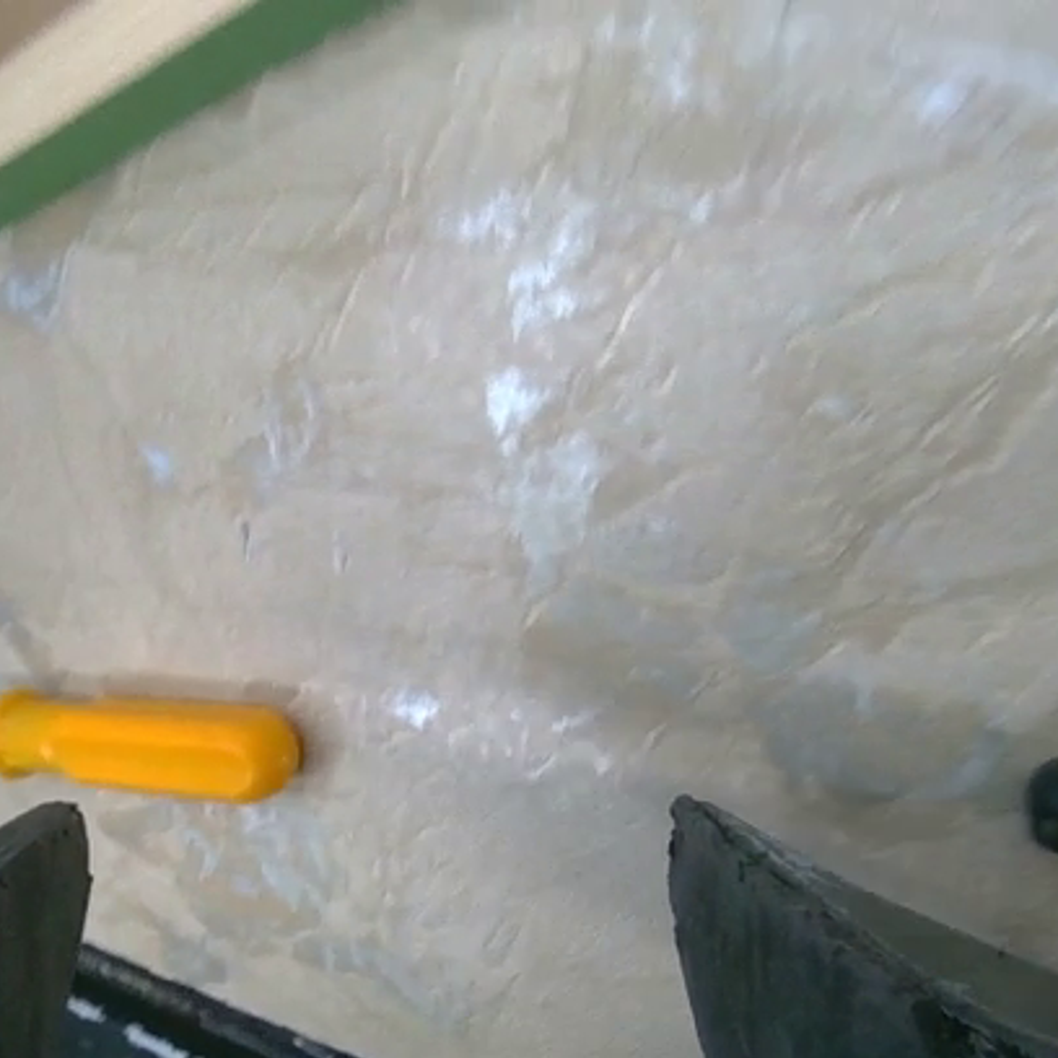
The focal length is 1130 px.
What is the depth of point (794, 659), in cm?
15.6
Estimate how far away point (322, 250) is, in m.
0.19
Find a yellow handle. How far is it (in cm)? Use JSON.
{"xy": [193, 750], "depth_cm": 20.2}
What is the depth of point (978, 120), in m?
0.13
